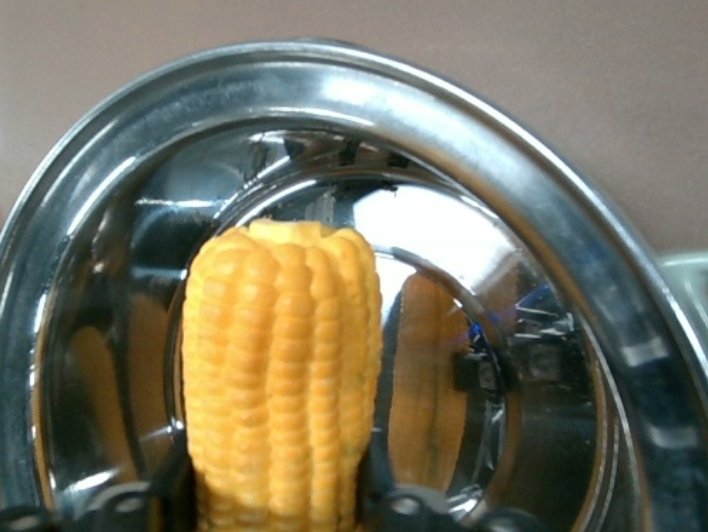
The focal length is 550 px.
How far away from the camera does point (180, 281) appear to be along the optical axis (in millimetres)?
226

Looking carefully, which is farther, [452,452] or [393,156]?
[452,452]

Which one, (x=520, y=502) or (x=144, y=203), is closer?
(x=144, y=203)

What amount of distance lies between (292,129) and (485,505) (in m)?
0.171

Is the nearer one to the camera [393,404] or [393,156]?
[393,156]

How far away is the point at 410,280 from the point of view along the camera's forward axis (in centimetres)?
23.6

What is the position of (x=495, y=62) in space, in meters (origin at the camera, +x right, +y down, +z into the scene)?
(0.063, -0.091, 0.249)

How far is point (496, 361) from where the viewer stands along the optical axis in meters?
0.227

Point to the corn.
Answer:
(275, 387)

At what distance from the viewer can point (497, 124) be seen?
0.430 ft

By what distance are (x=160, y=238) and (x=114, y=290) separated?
0.028 meters

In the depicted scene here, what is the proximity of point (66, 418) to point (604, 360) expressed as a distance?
7.69 inches

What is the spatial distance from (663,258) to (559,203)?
11.8cm

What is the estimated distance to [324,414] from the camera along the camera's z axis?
0.417ft

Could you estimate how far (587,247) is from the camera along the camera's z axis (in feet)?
0.413

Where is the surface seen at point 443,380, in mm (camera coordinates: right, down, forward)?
(38, 48, 237)

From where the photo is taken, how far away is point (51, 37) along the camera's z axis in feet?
1.202

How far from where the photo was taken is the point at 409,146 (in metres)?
0.142
